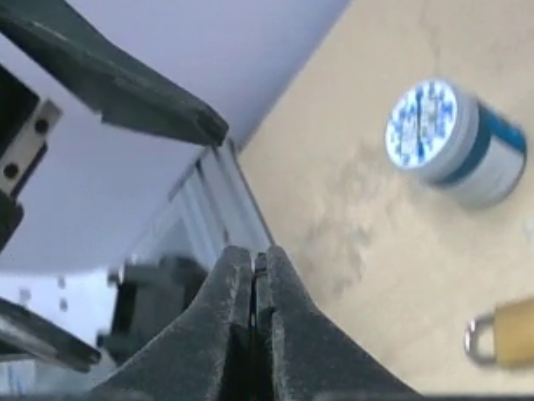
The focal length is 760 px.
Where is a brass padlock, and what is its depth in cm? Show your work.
Pixel: (517, 319)
Endpoints: (508, 304), (508, 367)
Apparent size = 367 − 304 = 63 px
Physical size ≈ 3.6 cm
Distance = focal length × physical size ÷ apparent size = 760 × 3.6 ÷ 63 = 43.4 cm
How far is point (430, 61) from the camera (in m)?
0.607
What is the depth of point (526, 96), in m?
0.514
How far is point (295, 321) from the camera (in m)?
0.102
